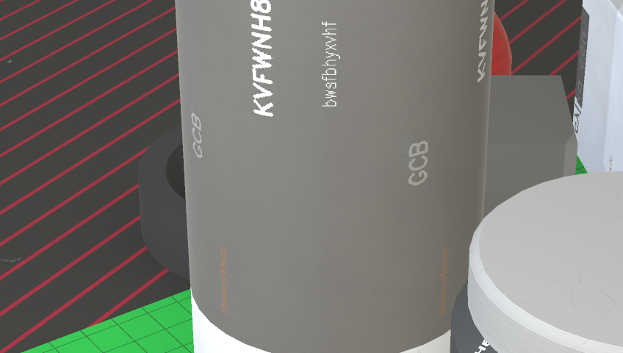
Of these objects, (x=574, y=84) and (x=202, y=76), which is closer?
(x=202, y=76)

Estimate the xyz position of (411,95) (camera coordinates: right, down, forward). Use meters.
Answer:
(0.026, -0.021, 0.415)

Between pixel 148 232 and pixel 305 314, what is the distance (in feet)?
0.47

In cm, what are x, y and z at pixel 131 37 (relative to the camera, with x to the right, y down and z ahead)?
(-8.4, -6.4, 74.3)

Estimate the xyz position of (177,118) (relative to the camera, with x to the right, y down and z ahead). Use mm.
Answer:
(-56, -24, 672)

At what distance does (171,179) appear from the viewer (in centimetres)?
59.5

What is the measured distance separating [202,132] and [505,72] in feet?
0.71

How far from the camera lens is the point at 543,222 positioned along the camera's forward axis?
361 mm

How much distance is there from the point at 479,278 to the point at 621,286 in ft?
0.10

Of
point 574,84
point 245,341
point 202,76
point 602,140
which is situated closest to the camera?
point 202,76

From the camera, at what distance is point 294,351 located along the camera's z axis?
451 mm

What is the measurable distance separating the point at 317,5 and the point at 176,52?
1.104 ft

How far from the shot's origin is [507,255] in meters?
0.35

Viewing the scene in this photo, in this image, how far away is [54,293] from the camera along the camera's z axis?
21.91 inches

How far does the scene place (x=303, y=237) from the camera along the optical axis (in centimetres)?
43.2

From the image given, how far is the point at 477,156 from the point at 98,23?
0.35 meters

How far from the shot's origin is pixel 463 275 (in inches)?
18.12

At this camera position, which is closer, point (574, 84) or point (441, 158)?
point (441, 158)

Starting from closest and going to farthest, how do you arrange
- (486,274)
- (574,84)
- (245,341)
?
(486,274)
(245,341)
(574,84)

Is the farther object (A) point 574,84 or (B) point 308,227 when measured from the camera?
(A) point 574,84

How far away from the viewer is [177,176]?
60.1 centimetres

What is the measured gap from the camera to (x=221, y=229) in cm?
44.5

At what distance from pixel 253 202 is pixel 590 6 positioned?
22.1 centimetres
